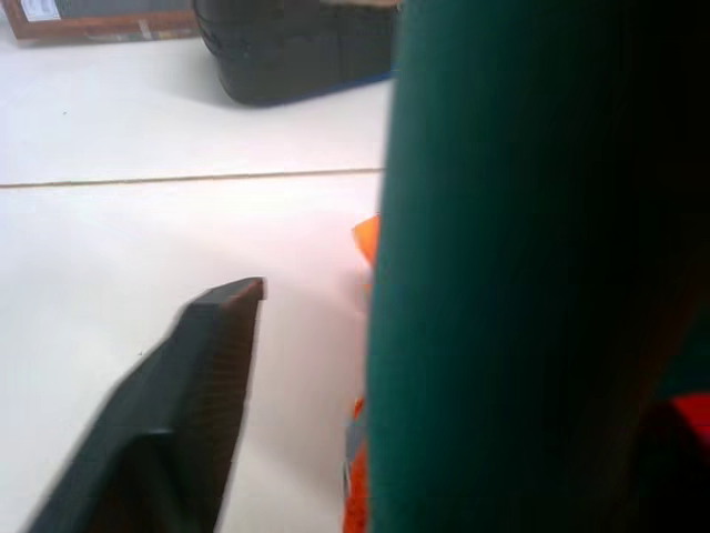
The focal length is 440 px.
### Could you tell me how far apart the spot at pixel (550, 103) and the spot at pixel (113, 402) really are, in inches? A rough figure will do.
They're about 3 inches apart.

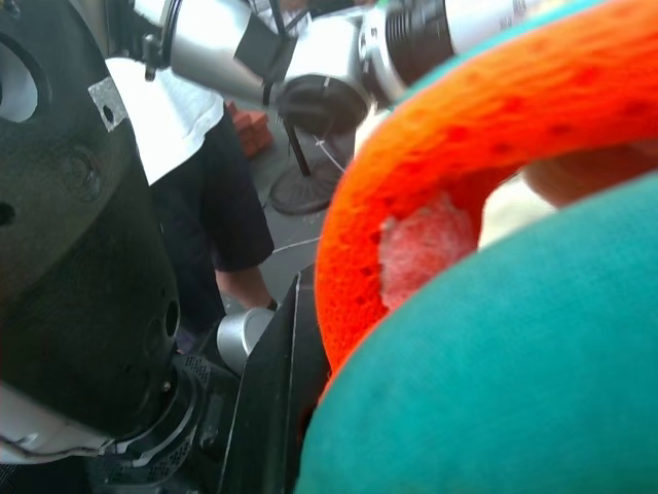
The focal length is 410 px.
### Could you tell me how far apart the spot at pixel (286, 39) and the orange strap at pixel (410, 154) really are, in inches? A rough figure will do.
They're about 10 inches apart.

